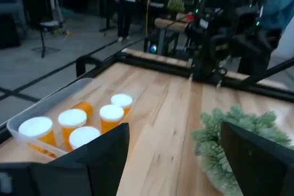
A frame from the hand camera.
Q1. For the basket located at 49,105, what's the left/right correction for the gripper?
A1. 27.6 centimeters to the left.

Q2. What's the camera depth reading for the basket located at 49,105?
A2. 41.6 centimeters.

